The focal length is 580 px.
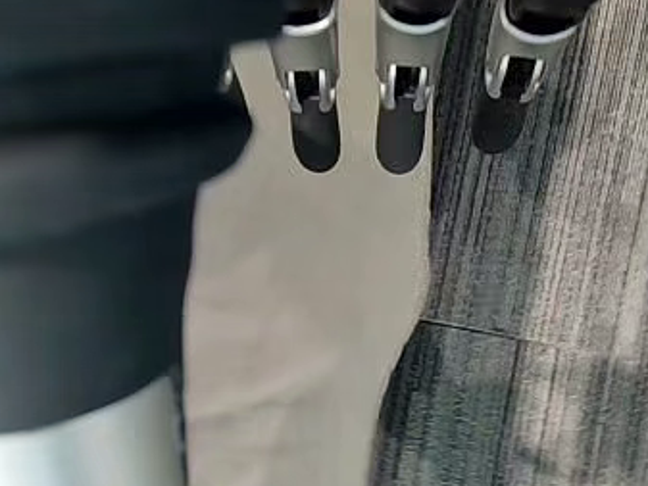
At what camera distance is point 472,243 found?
22.54 inches

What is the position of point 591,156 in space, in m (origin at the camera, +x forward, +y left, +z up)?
(0.545, -0.253, 0.081)

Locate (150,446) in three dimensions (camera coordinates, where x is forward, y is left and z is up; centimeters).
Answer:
(6.6, 2.0, -2.4)

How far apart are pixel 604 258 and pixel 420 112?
1.419 ft

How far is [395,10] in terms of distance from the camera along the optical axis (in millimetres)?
128

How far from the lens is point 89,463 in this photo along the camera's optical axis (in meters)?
0.062

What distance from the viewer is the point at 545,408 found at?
524 mm

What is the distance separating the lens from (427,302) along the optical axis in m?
0.580

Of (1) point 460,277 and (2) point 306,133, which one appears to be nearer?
(2) point 306,133

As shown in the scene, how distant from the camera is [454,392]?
0.556m

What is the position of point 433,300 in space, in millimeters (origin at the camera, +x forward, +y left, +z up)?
(579, -111, -59)

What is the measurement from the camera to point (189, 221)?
6.4cm

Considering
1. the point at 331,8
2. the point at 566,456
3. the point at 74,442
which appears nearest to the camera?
the point at 74,442

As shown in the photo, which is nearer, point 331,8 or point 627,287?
point 331,8

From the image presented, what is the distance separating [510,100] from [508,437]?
45.9 cm

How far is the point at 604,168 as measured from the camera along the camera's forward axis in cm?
53.9

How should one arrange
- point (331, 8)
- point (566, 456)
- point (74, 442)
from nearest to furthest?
1. point (74, 442)
2. point (331, 8)
3. point (566, 456)

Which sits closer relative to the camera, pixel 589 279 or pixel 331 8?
pixel 331 8

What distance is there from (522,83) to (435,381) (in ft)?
1.514

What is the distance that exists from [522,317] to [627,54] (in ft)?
0.874

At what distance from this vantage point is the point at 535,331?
0.537 metres

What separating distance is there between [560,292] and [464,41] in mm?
273

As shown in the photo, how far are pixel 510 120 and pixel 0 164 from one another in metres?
0.137
